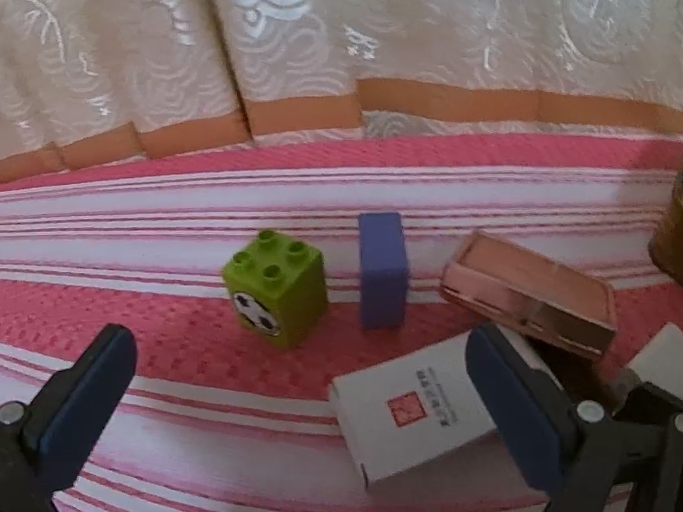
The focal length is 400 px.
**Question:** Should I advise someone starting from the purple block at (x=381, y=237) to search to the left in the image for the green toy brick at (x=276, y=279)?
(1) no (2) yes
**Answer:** 2

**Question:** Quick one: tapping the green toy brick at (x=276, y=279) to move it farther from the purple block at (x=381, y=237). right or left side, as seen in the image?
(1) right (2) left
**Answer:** 1

